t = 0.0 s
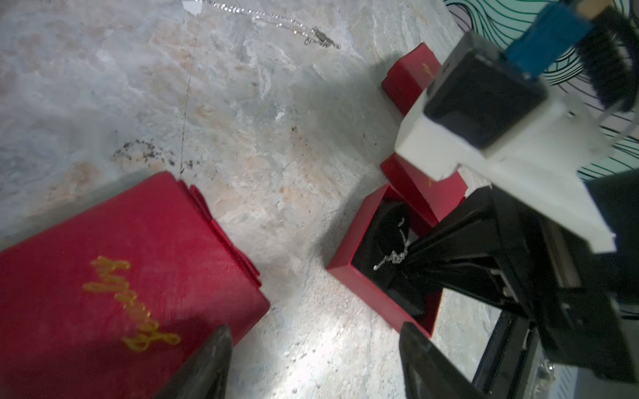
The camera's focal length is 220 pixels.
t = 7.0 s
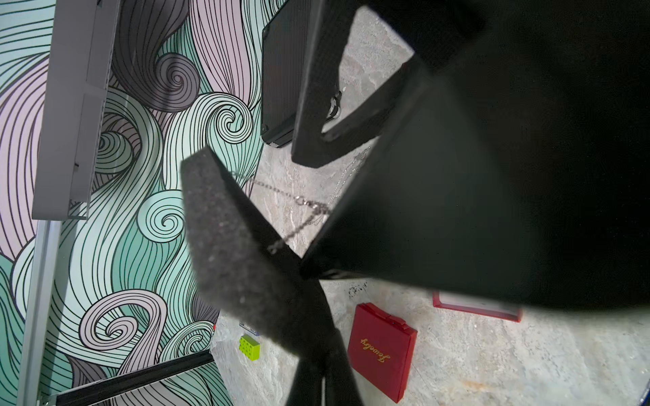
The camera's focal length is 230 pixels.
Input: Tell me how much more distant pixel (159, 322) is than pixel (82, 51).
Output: approximately 32.3 cm
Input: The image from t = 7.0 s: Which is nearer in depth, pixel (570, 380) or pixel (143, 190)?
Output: pixel (570, 380)
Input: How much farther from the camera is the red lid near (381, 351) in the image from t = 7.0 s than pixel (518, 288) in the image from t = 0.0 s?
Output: 18.2 cm
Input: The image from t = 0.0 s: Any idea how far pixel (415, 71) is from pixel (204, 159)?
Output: approximately 24.8 cm
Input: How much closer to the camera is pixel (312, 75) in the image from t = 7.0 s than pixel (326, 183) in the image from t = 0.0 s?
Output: 11.9 cm
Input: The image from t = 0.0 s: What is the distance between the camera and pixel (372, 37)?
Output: approximately 30.8 cm
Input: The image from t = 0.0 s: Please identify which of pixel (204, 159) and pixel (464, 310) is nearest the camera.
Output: pixel (204, 159)
